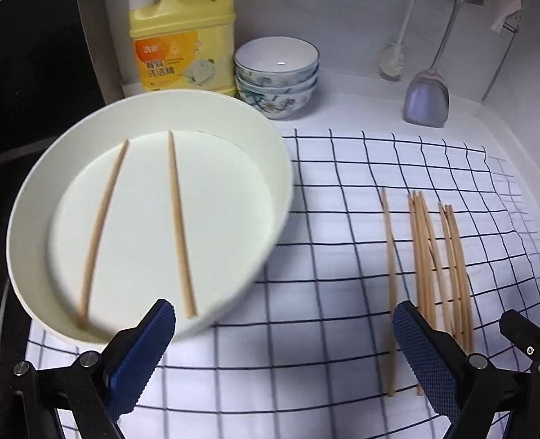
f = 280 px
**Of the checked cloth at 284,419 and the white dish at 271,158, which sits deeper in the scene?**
white dish

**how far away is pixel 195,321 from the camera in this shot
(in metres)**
0.152

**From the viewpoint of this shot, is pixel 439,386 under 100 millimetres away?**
yes

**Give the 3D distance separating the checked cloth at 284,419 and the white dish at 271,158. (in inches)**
9.3

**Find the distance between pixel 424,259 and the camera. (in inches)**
10.5

